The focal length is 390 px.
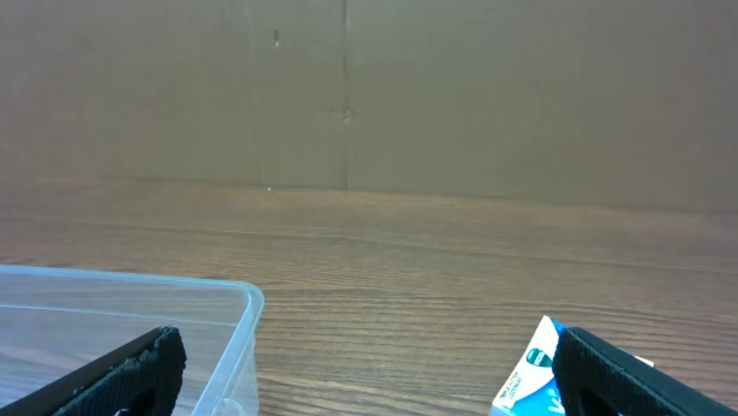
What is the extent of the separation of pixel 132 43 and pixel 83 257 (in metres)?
0.331

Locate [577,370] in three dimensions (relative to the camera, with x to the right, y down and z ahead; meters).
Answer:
(0.045, 0.035, 0.085)

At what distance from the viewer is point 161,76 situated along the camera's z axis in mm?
594

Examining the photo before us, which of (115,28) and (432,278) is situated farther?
(115,28)

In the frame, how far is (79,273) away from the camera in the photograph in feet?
0.867

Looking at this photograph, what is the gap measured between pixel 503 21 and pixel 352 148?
273 millimetres

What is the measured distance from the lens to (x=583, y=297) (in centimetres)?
40.7

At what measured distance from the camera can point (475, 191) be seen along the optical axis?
62.4 centimetres

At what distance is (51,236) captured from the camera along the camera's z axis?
0.497 metres

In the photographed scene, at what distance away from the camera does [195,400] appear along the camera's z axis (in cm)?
28.7

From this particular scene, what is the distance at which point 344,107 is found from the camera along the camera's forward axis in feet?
1.927

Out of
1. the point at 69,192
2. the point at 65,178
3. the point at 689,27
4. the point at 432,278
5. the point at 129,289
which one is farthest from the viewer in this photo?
the point at 65,178

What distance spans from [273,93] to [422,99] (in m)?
0.224

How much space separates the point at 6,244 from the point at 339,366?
1.524ft

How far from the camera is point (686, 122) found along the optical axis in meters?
0.544

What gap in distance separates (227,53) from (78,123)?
0.302m

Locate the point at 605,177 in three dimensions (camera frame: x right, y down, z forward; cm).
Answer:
(35.8, -4.7, 59.2)

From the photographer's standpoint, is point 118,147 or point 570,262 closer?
point 570,262

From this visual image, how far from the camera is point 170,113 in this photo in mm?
620

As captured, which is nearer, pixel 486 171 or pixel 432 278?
pixel 432 278

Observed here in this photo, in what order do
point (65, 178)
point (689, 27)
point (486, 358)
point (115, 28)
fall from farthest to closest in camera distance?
1. point (65, 178)
2. point (115, 28)
3. point (689, 27)
4. point (486, 358)

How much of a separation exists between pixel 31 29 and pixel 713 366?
93.4cm

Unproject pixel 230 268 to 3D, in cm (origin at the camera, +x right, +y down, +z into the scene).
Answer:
(-15.8, 6.9, 44.1)
